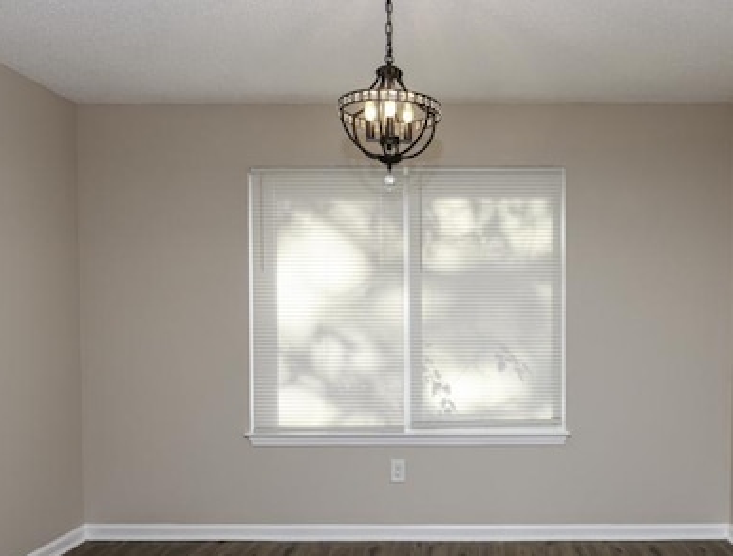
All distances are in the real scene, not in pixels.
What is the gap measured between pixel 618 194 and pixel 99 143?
3.17 metres

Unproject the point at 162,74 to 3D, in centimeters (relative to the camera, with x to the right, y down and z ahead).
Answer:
(-107, -107, 352)

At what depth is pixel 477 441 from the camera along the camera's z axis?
3697 millimetres

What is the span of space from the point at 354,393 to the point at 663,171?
231 centimetres

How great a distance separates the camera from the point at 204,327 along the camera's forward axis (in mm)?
3898

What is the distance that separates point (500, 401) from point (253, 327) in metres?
1.58

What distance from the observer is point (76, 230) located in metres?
3.99

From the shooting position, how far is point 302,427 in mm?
3835

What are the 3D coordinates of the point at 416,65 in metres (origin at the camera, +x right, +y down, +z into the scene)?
(0.27, -1.08, 3.28)

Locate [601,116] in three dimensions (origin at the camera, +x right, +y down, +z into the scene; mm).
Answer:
(1424, -968, 3759)

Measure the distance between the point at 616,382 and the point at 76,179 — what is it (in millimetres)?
3513

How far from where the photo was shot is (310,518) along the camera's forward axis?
3783 millimetres

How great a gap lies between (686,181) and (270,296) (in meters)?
2.61

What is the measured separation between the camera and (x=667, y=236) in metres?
3.67

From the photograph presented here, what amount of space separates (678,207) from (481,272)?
1.25 metres

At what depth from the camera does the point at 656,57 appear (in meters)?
3.09

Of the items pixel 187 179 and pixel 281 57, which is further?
pixel 187 179

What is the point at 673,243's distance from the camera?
12.0 feet

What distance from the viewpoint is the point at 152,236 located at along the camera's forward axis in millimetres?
3959

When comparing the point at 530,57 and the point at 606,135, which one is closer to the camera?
the point at 530,57
